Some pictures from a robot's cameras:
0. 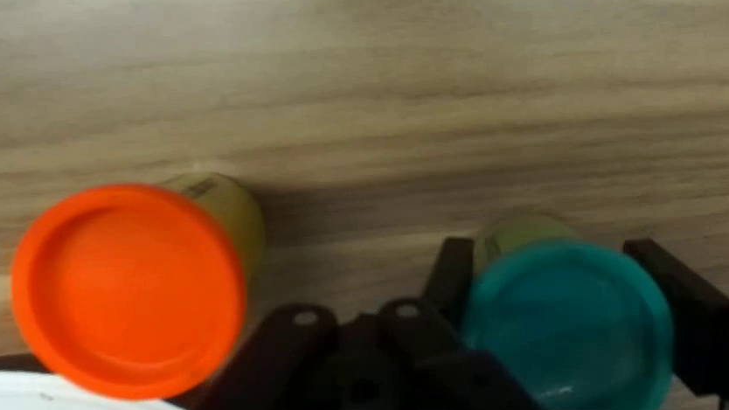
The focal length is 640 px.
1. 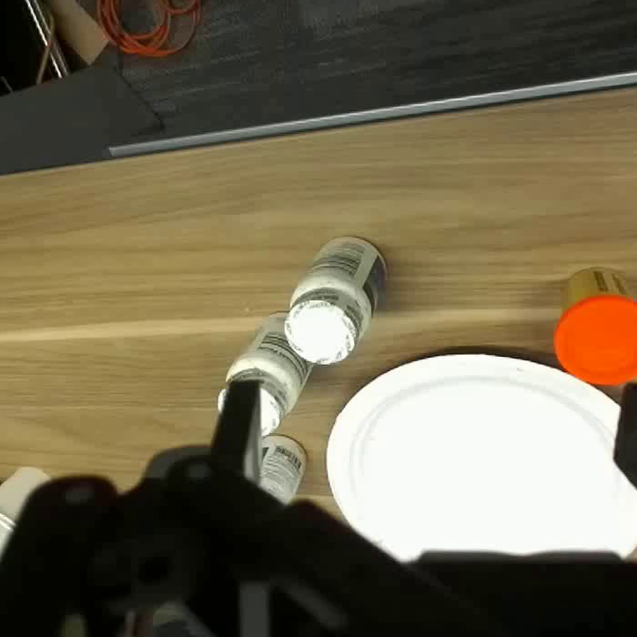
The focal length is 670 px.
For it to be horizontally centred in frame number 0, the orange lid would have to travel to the right.
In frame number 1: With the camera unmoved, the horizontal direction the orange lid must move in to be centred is left.
